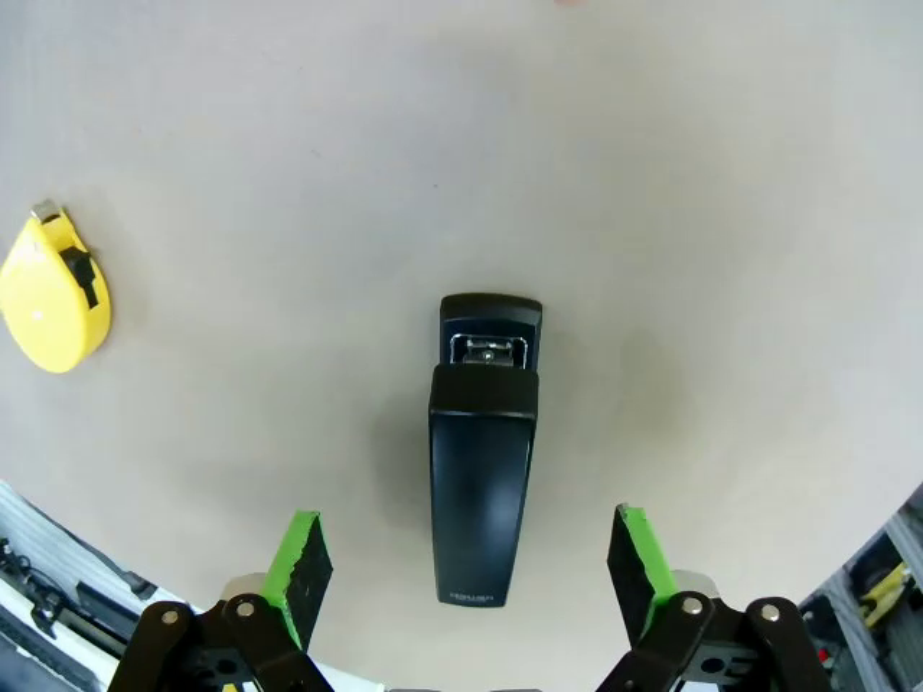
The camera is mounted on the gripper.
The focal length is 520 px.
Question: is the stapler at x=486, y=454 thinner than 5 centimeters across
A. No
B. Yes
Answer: B. Yes

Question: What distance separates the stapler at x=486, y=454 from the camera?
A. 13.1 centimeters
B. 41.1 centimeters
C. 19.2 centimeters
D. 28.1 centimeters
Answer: A. 13.1 centimeters

